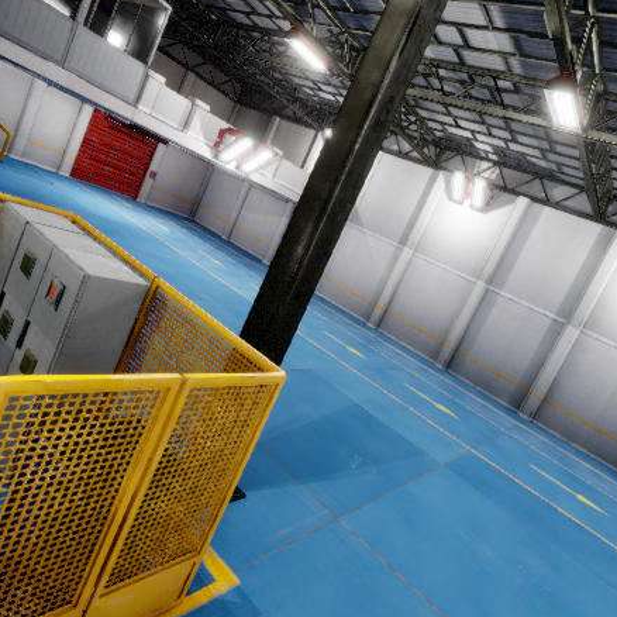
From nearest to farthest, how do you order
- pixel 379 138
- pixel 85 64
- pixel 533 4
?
1. pixel 379 138
2. pixel 533 4
3. pixel 85 64

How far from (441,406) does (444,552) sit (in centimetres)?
753

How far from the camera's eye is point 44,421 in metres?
4.58

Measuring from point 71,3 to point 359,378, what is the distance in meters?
21.9

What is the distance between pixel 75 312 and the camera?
4291mm

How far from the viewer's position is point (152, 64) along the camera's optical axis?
995 inches

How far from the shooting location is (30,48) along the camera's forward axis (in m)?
11.9

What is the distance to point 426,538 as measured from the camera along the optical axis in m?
6.45

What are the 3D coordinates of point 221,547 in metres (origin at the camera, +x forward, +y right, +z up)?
(4.87, -0.87, -2.49)

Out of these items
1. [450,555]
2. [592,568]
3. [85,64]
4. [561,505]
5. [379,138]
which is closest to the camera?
[379,138]

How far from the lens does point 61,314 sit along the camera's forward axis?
14.3ft

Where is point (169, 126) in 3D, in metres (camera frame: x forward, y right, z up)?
(14.96, -4.31, 5.84)

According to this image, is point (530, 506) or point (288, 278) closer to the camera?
point (288, 278)

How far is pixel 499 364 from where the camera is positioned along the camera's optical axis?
58.4 feet

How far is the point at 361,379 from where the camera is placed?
12619 millimetres

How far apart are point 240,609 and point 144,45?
27324 mm

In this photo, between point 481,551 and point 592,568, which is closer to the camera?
point 481,551

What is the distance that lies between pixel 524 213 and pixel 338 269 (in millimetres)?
9351

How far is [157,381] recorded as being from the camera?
2766mm

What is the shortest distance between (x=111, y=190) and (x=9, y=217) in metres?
24.0

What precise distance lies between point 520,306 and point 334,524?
14.6m

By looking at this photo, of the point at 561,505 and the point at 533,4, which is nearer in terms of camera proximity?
the point at 533,4

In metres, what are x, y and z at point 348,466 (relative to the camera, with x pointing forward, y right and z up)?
(7.56, 0.72, -2.66)
